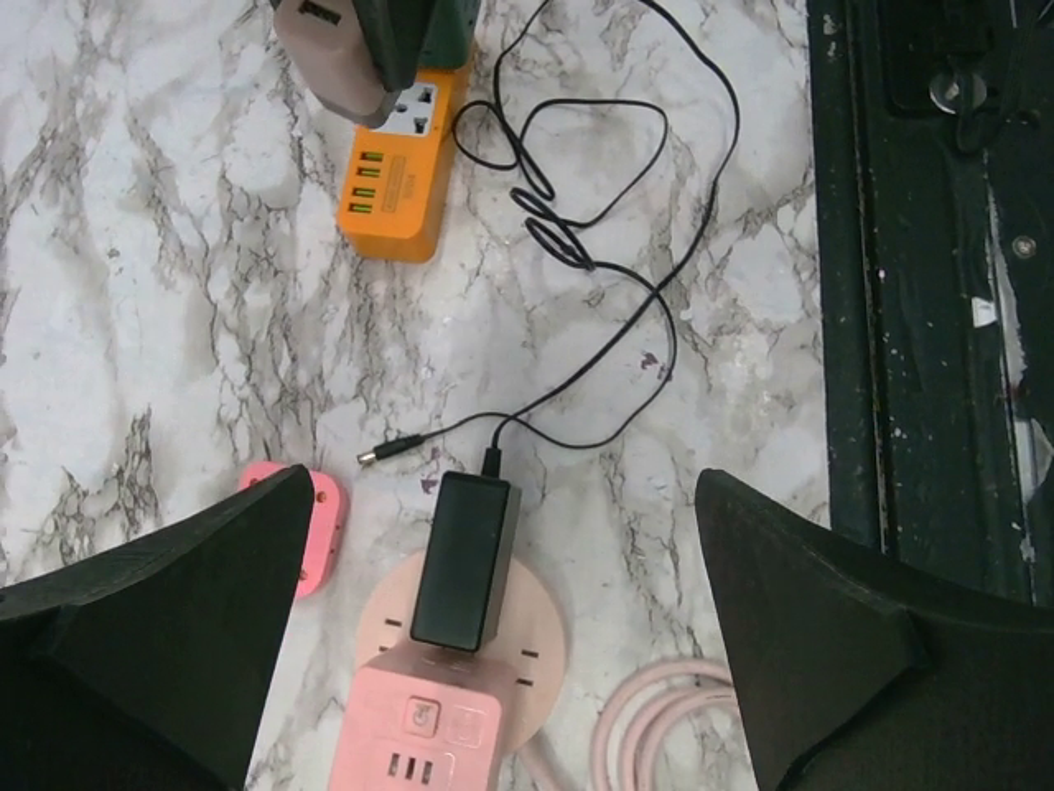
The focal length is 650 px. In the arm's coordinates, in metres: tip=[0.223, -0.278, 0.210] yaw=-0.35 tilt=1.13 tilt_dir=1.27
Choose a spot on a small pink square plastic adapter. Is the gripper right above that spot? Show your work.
Small pink square plastic adapter: pixel (331, 498)
Spot straight below the gripper: (559, 533)
Error right in the image ≈ -0.116 m
Error up in the image ≈ 0.017 m
Image right, in the arm's axes = (cos(yaw), sin(yaw)) = (cos(-0.35), sin(-0.35)) = (0.939, -0.343)
Image up, in the arm's axes = (-sin(yaw), cos(yaw)) = (0.343, 0.939)
Move = error right · image right + error up · image up = -0.116 · (0.939, -0.343) + 0.017 · (0.343, 0.939) = (-0.103, 0.056) m
Goal = tip + move = (0.223, -0.278) + (-0.103, 0.056) = (0.120, -0.222) m
Length of the move = √((-0.103)² + 0.056²) = 0.117 m
Lined up (within 0.02 m)? 0.117 ≥ 0.02, so no
